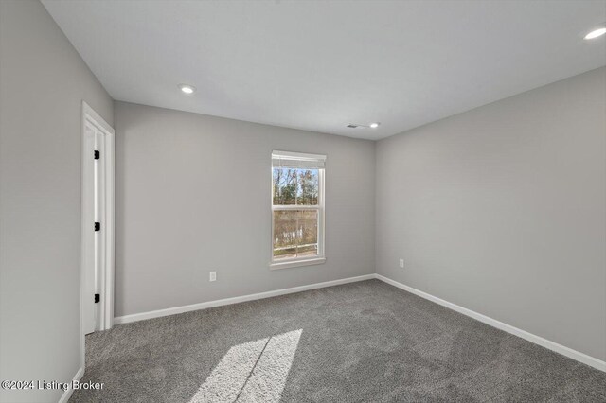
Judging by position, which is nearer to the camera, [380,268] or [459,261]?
[459,261]

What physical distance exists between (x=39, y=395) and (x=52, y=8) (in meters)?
2.25

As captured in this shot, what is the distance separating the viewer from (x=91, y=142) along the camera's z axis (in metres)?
2.75

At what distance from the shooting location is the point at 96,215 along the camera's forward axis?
277cm

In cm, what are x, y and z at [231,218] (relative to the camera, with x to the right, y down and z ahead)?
(-96, 22, 352)

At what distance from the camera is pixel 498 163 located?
2.87 m

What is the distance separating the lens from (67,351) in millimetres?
1823

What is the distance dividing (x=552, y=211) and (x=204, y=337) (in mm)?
3577

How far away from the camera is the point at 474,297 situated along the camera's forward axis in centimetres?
310

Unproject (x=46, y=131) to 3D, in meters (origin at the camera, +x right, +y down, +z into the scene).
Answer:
(-1.52, -0.42, 1.55)

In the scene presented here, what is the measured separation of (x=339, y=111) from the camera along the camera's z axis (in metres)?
3.23

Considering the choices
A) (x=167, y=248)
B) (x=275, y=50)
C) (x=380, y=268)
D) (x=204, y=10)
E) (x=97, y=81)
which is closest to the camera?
(x=204, y=10)

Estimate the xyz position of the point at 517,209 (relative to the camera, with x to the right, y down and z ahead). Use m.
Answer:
(2.23, 0.08, 2.72)

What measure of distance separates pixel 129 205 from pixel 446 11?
11.1 feet

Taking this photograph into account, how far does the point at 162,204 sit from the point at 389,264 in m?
3.53

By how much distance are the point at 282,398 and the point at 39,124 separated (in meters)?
2.28

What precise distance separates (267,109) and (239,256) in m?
1.97

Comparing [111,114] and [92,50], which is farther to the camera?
[111,114]

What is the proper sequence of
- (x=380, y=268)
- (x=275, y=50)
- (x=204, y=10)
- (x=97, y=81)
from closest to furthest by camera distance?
(x=204, y=10) → (x=275, y=50) → (x=97, y=81) → (x=380, y=268)

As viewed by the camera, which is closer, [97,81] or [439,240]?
[97,81]

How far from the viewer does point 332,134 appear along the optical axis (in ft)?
14.1

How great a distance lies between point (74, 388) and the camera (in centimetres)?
191

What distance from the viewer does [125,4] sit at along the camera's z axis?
1.52m
